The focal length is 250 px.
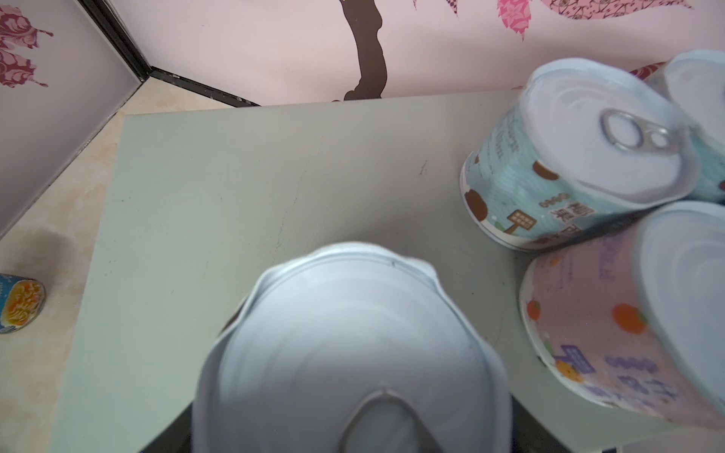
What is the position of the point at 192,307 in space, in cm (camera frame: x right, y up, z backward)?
(-8.0, -4.4, -12.8)

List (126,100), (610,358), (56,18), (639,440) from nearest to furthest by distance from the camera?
1. (610,358)
2. (639,440)
3. (56,18)
4. (126,100)

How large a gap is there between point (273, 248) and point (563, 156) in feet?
0.468

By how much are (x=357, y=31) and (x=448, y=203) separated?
0.388m

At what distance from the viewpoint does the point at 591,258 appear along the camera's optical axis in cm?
10.7

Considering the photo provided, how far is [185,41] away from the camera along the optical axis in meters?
0.559

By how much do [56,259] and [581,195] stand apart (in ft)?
2.395

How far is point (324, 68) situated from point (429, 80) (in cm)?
20.4

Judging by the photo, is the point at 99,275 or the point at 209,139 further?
the point at 209,139

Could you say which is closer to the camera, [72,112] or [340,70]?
[340,70]

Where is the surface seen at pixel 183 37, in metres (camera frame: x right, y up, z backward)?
(-0.366, 0.359, -0.550)

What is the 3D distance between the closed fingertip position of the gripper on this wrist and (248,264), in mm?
75

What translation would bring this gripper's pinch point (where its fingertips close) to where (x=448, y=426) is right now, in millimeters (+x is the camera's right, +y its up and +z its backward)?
(25, 1, 31)

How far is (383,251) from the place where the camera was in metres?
0.078

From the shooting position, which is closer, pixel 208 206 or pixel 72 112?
pixel 208 206

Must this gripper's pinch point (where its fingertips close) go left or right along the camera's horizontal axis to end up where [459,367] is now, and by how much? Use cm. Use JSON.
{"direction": "right", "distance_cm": 2.9}

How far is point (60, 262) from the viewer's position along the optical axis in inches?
18.14

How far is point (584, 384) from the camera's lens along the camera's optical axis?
0.115 m

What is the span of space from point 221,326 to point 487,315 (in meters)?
0.139

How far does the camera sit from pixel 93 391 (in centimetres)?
11.2

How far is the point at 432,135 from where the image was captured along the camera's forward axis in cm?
17.9

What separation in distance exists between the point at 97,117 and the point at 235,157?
0.725m

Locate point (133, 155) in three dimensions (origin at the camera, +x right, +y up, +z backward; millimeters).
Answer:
(-135, 34, -157)

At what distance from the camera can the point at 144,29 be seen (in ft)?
1.860

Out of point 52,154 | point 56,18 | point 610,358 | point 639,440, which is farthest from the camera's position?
point 52,154

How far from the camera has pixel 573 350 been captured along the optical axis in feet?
0.361

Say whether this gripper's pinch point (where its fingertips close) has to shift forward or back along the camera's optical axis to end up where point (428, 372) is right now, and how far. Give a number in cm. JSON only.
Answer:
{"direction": "back", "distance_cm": 2.7}
